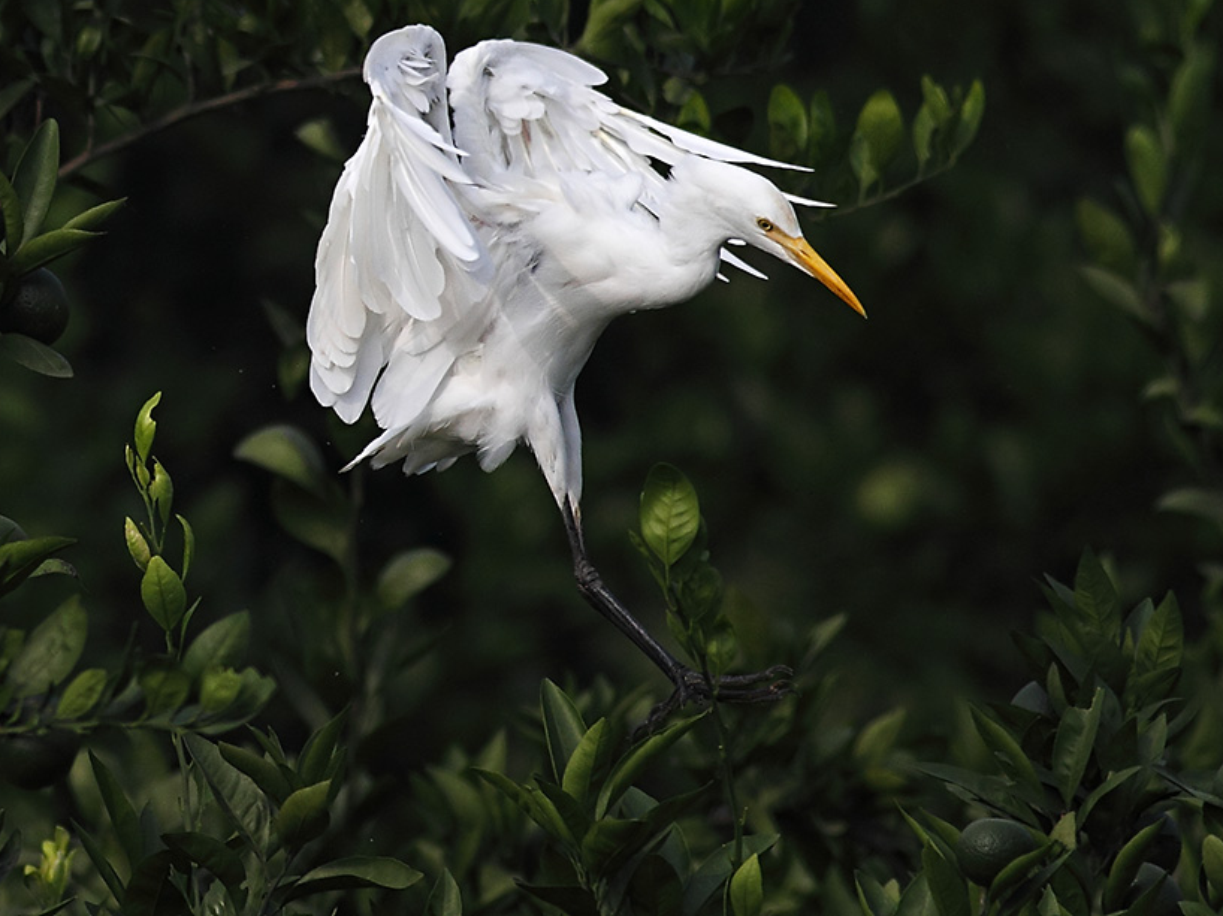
Give the depth of the bird near 521,269 relative to the camera. I need it in m. Format: JSON

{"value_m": 1.36}

closest to cam between point 1159,205 and point 38,54? Format: JSON

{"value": "point 38,54"}

From where this photo was taken, how far away is the brown branch near 68,169 (m)? Format: JSON

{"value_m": 1.53}

From this vantage point, how far off is point 534,411 (m)? Format: JSON

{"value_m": 1.37}

In this picture, how far from the camera is point 528,200 (m)? Format: JSON

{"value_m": 1.36}

